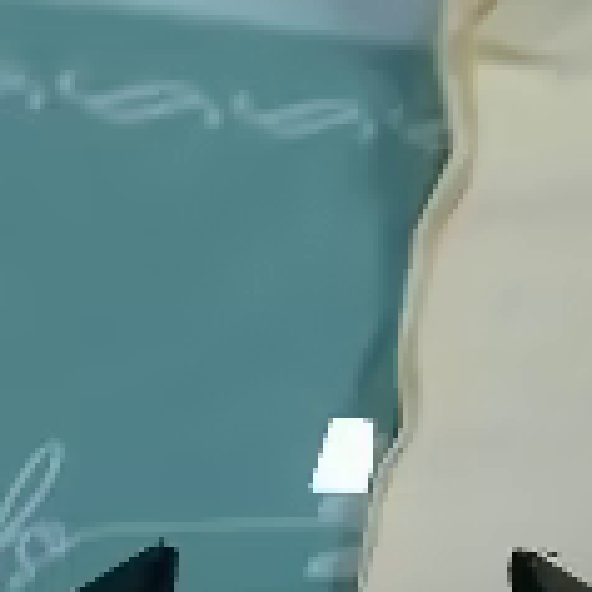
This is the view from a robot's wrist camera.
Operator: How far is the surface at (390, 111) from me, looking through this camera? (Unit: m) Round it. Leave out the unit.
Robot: 0.26
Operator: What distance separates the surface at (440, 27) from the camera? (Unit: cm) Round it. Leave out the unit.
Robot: 26
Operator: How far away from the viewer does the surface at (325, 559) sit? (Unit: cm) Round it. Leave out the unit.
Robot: 32
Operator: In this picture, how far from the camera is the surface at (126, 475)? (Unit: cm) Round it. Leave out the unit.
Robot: 28
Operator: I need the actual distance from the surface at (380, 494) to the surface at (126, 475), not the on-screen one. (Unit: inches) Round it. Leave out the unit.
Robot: 3
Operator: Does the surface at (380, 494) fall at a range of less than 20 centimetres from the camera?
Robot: no
